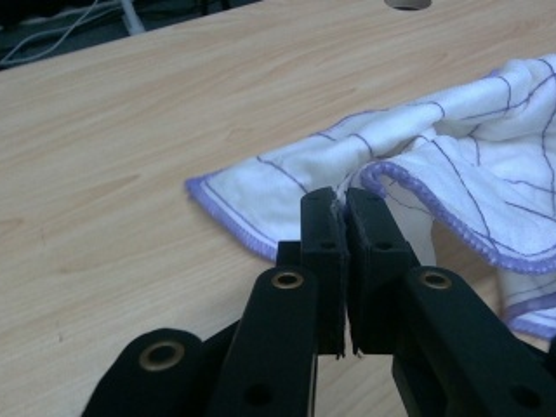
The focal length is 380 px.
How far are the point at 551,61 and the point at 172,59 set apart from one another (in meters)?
0.296

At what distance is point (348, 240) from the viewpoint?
0.319 ft

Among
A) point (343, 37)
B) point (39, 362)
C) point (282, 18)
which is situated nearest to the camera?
point (39, 362)

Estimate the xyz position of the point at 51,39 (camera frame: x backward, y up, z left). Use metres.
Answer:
(-1.674, 0.725, 0.966)

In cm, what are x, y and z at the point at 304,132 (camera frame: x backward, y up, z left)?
(-27.1, 5.4, -2.0)

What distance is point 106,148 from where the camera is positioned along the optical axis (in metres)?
0.278

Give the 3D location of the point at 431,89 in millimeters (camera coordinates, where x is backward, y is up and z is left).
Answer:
(-292, 95, -123)

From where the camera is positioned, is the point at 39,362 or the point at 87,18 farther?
the point at 87,18

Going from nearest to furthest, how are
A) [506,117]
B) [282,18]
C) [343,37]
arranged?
[506,117], [343,37], [282,18]

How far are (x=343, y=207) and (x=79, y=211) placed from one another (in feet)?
0.639

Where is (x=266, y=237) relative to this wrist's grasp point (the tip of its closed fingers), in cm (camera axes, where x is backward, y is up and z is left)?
(-9.7, -0.8, 2.3)

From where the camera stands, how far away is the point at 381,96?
0.292 metres

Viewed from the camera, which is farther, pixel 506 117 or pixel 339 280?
pixel 506 117

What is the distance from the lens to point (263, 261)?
0.208 meters

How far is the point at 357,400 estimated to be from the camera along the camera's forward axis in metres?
0.160

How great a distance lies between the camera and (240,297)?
0.195 metres

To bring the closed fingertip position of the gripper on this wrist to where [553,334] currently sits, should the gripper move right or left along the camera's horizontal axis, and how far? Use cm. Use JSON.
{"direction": "right", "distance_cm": 11.1}

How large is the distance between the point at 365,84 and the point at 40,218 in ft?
0.821

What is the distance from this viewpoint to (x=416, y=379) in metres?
0.068

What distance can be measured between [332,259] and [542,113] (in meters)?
0.215

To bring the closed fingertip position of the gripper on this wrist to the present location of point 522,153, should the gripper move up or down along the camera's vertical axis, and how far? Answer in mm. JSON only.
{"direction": "up", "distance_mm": 42}

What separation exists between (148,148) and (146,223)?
0.223 feet

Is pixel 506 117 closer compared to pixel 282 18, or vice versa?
pixel 506 117

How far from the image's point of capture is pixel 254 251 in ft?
0.694

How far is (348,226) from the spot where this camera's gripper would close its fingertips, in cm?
1.4

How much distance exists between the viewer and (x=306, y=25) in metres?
0.373

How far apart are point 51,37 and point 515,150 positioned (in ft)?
6.463
